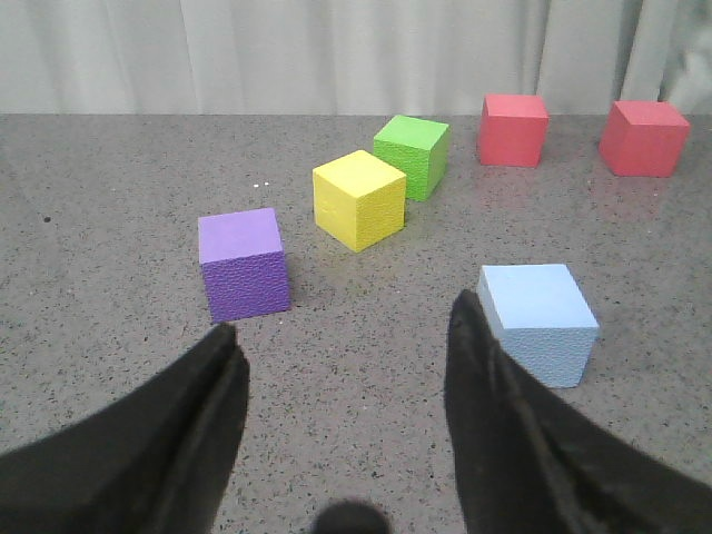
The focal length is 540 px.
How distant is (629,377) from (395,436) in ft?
0.555

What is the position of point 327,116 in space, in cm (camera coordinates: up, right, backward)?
(16.7, -3.9, -72.1)

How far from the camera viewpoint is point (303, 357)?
39.3 cm

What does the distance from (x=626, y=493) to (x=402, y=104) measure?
2.265 feet

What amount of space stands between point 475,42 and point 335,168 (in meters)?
0.301

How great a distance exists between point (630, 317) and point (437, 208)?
0.657 ft

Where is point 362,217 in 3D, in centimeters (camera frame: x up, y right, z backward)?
(2.1, 0.4, -47.1)

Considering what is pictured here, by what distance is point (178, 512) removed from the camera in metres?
0.082

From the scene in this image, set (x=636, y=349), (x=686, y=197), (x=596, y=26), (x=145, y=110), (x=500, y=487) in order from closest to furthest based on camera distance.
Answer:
(x=500, y=487), (x=636, y=349), (x=686, y=197), (x=596, y=26), (x=145, y=110)

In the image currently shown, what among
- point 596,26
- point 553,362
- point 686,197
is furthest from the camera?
point 596,26

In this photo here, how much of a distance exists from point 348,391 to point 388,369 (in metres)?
0.033

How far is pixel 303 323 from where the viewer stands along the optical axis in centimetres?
42.0

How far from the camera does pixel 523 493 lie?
82 millimetres

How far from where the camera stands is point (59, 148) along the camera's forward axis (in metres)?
0.652

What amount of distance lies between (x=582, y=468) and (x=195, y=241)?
0.471 m

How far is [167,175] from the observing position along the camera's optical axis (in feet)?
1.970

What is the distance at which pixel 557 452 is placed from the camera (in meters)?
0.075

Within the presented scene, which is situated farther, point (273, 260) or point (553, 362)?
point (273, 260)

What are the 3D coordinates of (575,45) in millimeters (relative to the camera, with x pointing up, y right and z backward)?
(237, 263, -662)

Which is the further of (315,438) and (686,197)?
(686,197)

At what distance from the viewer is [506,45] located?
2.205 feet

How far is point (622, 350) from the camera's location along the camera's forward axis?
1.303ft

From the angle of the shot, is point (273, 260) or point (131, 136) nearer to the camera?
point (273, 260)
